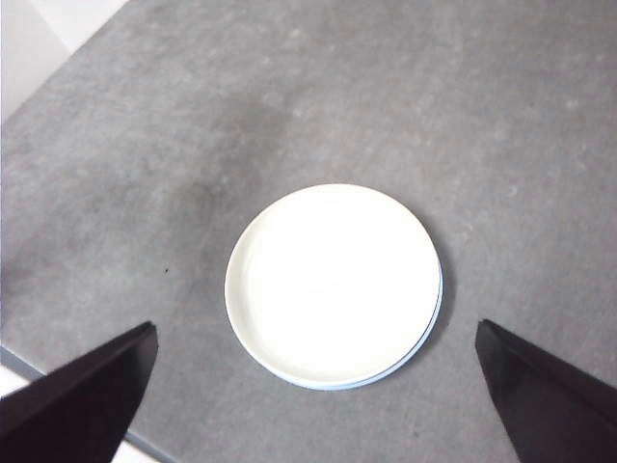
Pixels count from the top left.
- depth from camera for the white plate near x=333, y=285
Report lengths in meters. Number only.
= 0.433
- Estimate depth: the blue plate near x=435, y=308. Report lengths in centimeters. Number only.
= 38.5
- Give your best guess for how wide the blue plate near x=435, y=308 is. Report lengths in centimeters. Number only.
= 21.1
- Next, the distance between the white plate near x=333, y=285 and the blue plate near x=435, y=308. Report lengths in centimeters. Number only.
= 10.2
